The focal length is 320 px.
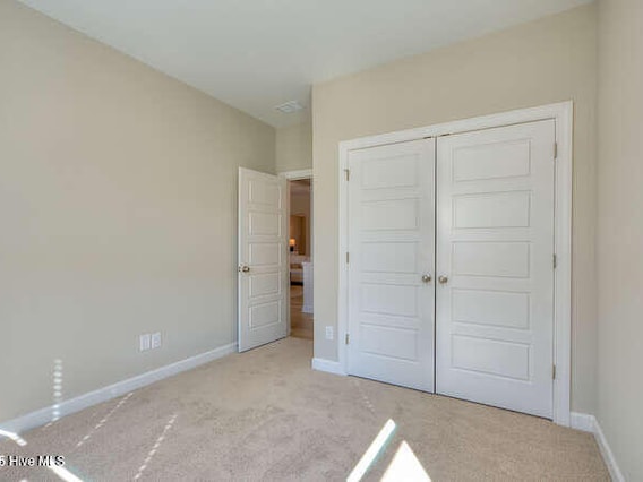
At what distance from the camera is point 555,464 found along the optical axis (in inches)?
69.8

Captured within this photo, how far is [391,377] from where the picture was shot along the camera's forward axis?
284 centimetres

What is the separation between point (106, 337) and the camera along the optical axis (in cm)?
259

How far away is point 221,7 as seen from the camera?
2190 millimetres

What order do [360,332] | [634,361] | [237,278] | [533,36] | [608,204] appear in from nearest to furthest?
[634,361] → [608,204] → [533,36] → [360,332] → [237,278]

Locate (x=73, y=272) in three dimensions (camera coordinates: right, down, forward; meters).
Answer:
(-1.83, 0.23, 2.38)

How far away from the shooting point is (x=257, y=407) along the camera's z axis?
2417 mm

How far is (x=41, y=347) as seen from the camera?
221cm

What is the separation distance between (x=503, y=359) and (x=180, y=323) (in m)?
2.86

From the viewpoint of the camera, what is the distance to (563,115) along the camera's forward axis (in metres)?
2.20

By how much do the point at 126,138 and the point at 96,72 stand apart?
1.66ft

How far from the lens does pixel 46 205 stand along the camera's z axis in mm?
2247

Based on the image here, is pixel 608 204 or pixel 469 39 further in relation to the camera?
pixel 469 39

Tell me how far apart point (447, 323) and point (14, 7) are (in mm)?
3744

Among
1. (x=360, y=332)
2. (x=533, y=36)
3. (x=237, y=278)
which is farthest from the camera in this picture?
(x=237, y=278)

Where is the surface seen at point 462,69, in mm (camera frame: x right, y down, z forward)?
(1118, -1361, 2551)

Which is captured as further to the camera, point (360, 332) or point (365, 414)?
point (360, 332)

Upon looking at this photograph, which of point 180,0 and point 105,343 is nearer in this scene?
point 180,0

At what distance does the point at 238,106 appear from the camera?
3.76 meters

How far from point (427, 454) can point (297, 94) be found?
3.35 m

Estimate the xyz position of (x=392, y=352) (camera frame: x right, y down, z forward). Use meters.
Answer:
(0.62, 0.98, 2.83)

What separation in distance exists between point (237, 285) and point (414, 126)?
2.57 metres

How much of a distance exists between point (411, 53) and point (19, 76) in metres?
2.85
